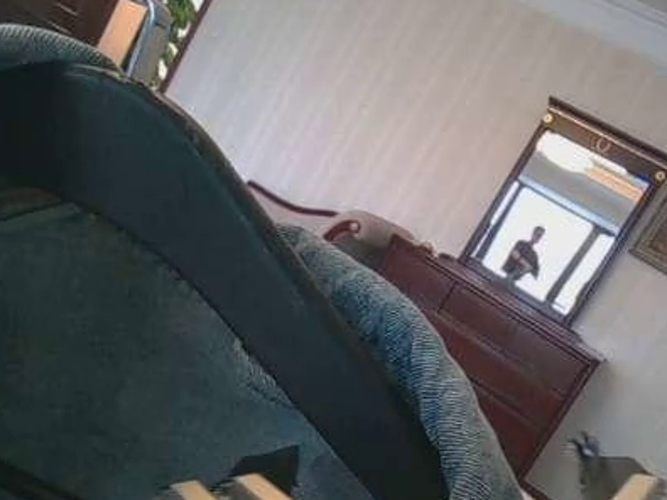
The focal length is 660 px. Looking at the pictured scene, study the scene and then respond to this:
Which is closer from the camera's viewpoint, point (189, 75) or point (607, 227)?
point (607, 227)

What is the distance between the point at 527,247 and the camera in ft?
11.437

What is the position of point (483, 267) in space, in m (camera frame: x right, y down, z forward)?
(0.827, 0.097, 3.576)

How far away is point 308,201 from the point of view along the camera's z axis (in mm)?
4109

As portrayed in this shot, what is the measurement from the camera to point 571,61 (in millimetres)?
3506

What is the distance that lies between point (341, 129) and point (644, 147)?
1.726 m

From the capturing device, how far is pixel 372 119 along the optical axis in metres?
3.985

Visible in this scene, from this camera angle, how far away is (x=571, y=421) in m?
3.301

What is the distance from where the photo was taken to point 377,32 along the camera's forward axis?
13.199 ft

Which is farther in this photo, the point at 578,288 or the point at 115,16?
the point at 115,16

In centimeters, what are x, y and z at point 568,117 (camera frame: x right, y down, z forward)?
(124.4, -70.3, 345.8)

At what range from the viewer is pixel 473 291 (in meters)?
3.134

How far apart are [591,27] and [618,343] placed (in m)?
1.676

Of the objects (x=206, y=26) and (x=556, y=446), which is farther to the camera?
(x=206, y=26)

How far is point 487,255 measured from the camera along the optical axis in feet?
11.738

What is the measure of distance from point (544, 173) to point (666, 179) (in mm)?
614

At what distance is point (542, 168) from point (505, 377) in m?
1.182

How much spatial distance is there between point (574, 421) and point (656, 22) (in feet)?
6.883

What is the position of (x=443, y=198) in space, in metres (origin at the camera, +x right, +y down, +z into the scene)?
(0.626, -0.289, 3.746)

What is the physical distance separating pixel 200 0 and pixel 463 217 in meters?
2.342

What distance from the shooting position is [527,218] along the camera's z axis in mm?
3501
